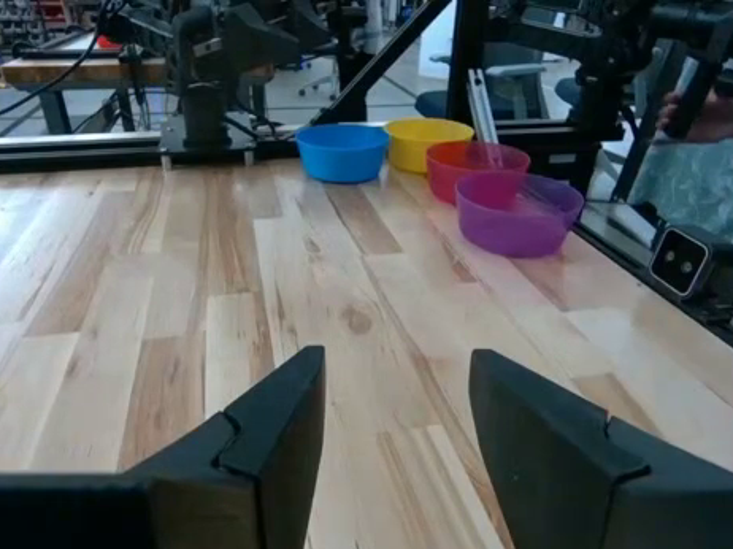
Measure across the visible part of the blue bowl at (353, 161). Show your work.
True span ≈ 10.5 cm
Opposite edges: (301, 151), (385, 156)
Span in pixels = √((385 − 301)² + (156 − 151)²) = 84 px
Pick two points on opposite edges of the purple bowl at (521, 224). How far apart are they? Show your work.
True span ≈ 10.5 cm
Opposite edges: (459, 214), (578, 214)
Span in pixels = 578 − 459 = 119 px
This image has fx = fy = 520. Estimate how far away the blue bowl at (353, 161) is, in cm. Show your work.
Distance from the camera = focal length × true span ÷ span in pixels = 520 × 10.5 ÷ 84 = 65.0 cm
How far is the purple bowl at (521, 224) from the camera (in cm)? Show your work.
Distance from the camera = focal length × true span ÷ span in pixels = 520 × 10.5 ÷ 119 = 45.9 cm
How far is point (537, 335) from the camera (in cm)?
37.2
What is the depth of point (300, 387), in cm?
8.4
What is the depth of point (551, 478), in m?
0.072
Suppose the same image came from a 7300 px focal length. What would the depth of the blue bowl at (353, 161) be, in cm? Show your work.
Distance from the camera = focal length × true span ÷ span in pixels = 7300 × 10.5 ÷ 84 = 912.5 cm
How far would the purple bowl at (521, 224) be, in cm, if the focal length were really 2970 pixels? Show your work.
Distance from the camera = focal length × true span ÷ span in pixels = 2970 × 10.5 ÷ 119 = 262.1 cm
